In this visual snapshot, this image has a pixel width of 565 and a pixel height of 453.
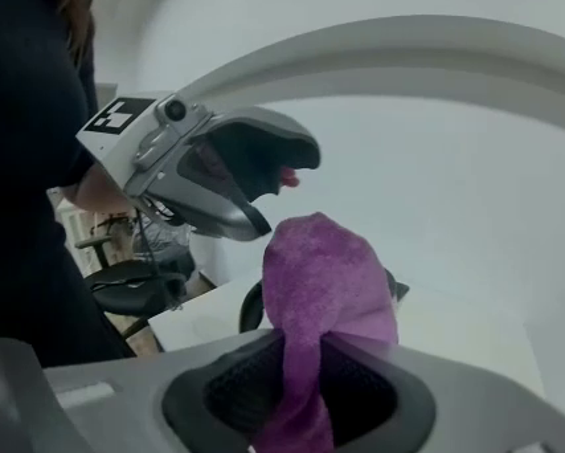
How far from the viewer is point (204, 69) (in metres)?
0.766

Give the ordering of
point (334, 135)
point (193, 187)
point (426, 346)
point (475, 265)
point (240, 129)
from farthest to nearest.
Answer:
point (334, 135) > point (475, 265) > point (426, 346) > point (240, 129) > point (193, 187)

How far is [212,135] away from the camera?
0.147 m

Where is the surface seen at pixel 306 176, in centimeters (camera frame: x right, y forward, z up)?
(8.8, 73.1, 18.7)

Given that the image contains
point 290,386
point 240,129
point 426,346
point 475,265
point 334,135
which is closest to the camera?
point 290,386

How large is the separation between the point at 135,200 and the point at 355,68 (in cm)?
66.5

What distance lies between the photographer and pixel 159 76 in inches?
46.41

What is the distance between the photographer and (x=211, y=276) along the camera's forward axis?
1.409 m

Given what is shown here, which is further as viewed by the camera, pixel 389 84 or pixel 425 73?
pixel 389 84

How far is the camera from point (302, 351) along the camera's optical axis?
9.0cm

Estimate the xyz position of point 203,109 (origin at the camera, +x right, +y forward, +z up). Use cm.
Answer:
(-7.1, 15.7, 10.2)

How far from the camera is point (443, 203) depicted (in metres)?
0.434

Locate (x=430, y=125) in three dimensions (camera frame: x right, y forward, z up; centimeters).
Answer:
(37.7, 40.6, 26.9)

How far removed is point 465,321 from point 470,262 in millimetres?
166

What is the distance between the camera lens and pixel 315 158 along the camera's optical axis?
12.8 centimetres

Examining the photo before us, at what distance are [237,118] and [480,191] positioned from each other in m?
0.571

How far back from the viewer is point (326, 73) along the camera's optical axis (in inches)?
22.10

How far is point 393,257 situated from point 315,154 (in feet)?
1.927

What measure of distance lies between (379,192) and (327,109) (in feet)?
1.066

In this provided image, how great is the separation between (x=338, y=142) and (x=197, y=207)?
60.3 centimetres

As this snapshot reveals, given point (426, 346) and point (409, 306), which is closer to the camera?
point (426, 346)

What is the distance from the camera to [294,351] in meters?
0.091
